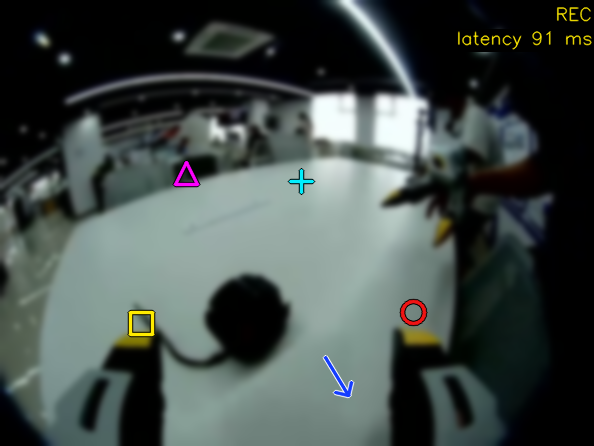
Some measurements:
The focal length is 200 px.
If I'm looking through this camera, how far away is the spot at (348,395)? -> 14.9 centimetres
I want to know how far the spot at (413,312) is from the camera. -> 23.8 centimetres
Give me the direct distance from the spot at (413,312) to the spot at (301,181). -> 77.0 centimetres
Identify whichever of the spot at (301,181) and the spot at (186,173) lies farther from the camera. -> the spot at (186,173)
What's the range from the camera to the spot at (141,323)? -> 21.1 centimetres
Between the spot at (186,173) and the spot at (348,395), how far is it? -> 328.2 centimetres
